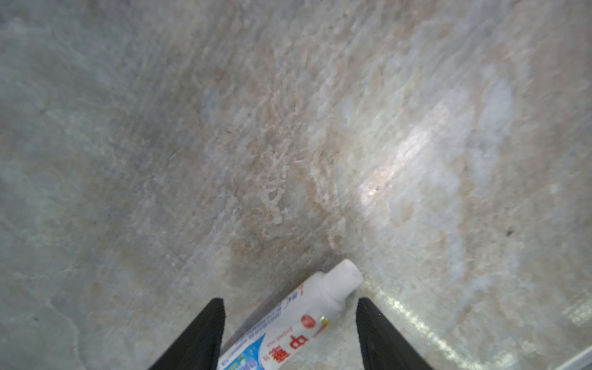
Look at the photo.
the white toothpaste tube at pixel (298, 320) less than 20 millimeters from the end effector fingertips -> Yes.
